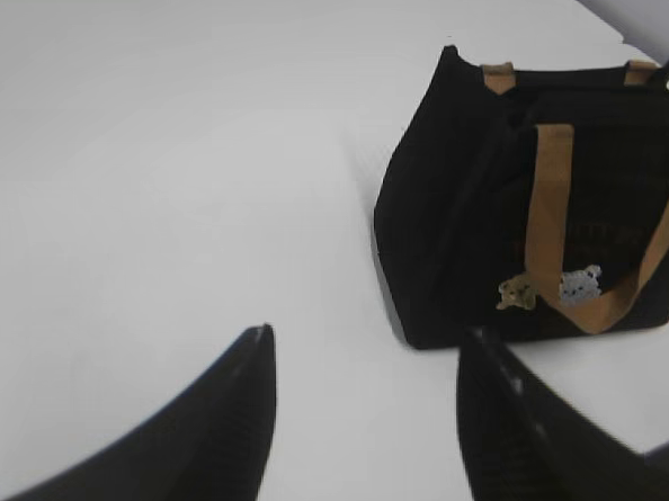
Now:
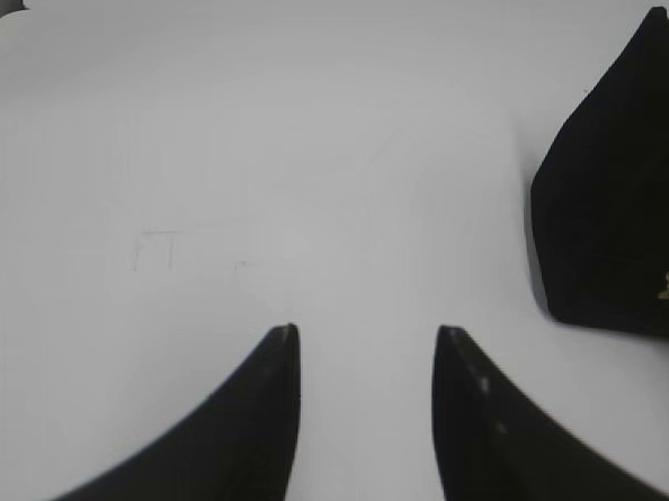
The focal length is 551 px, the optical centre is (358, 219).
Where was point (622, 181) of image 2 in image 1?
[447, 209]
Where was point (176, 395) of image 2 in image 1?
out of view
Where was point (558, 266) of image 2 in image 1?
[406, 293]
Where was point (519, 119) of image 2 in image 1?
[353, 149]
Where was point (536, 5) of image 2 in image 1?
[353, 34]
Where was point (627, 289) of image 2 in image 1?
[469, 306]
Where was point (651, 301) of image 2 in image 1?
[492, 312]
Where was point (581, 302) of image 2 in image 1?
[432, 325]
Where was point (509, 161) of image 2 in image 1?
[349, 193]
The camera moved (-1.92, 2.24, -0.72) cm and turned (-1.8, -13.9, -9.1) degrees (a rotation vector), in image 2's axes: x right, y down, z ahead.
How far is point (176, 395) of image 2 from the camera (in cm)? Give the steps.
Same point in image 1: out of view, so can't triangulate
Estimated depth ≈ 37.0 cm
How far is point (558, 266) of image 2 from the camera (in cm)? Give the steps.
Same point in image 1: (406, 293)
Lens distortion: small
With the camera's turn undone = (406, 293) rotated by (1.8, 13.9, 9.1) degrees = (533, 297)
Shift in y = 297 - 266 = 31 px
Pixels from centre = 297 - 219 = 78 px
Depth = (focal length · move down - pixels from centre · move ahead) / shift = (551 · 2.24 - 78 · (-0.72)) / 31 = (1234.24 - (-56.16)) / 31 = 1290.4 / 31 = 41.6 cm
